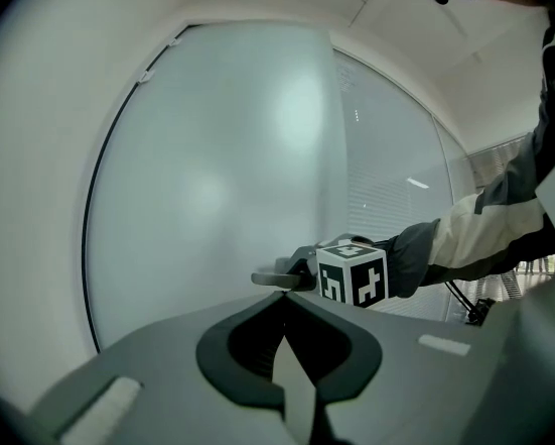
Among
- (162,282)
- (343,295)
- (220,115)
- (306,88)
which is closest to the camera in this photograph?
(343,295)

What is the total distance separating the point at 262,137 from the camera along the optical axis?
49.1cm

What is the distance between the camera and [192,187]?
0.431 m

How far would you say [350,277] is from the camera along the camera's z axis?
0.144m

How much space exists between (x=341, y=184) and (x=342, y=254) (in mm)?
445

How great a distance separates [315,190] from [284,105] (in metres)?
0.373

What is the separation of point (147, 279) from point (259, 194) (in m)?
0.446

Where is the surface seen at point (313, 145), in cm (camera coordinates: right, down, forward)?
(13.7, -29.3, 53.3)

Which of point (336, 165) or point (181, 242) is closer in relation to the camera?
point (181, 242)

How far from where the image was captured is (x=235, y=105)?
478 mm

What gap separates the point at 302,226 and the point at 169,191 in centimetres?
43.9

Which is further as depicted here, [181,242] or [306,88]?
[306,88]

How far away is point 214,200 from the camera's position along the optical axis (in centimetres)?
44.3

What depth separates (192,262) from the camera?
0.415 m

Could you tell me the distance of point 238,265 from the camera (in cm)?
44.3

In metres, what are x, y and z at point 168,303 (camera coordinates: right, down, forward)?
(-0.339, 0.251, 0.386)

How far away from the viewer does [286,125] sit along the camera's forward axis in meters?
0.515

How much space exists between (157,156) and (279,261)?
0.530m

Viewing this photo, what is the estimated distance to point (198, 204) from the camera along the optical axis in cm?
43.2

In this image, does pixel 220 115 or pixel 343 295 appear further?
pixel 220 115

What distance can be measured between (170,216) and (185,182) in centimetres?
11.5

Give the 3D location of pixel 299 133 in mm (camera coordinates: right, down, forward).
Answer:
(82, -337, 524)

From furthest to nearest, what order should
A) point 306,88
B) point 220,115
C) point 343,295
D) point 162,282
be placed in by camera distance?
point 306,88, point 220,115, point 162,282, point 343,295
